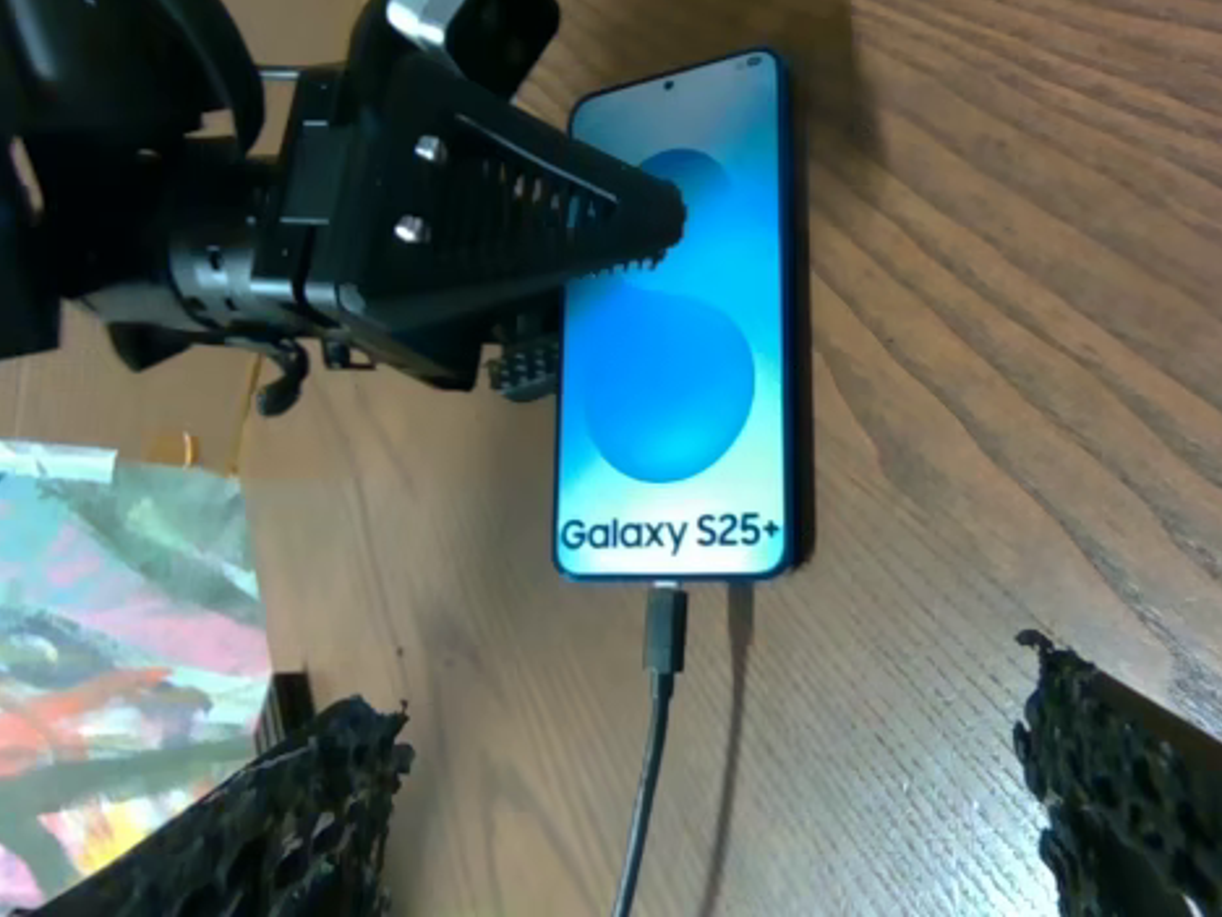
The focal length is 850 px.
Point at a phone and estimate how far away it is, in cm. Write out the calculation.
Position in the image: (682, 343)
Opposite edges: (677, 71), (677, 576)
Size in the image = 576 − 71 = 505 px
True size ≈ 15.9 cm
Depth = focal length × true size ÷ size in the image = 850 × 15.9 ÷ 505 = 26.8 cm
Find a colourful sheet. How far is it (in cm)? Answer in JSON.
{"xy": [30, 604], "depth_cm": 86.0}
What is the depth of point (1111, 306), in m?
0.168
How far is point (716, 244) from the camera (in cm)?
24.9
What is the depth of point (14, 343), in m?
0.235
